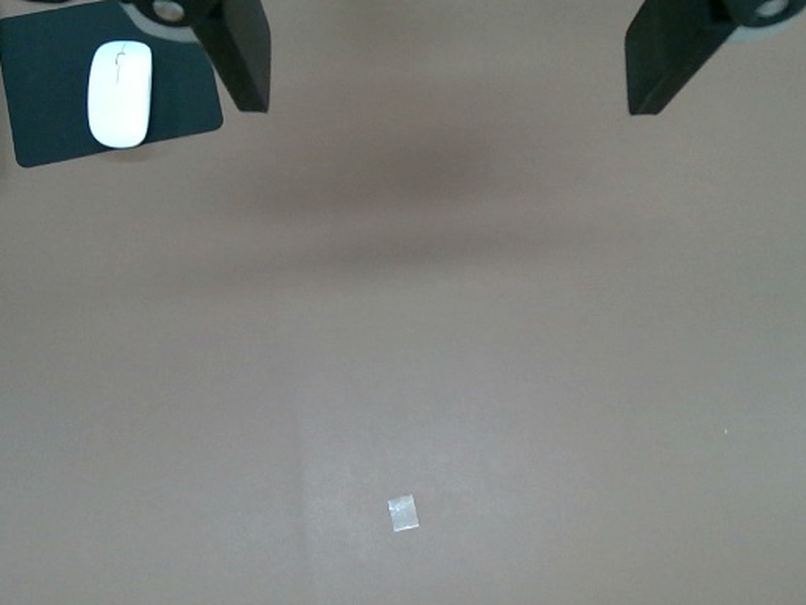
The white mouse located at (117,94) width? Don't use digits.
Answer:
six centimetres
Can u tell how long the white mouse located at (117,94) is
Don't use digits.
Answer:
ten centimetres
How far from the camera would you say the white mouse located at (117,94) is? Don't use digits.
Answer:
fifty-eight centimetres
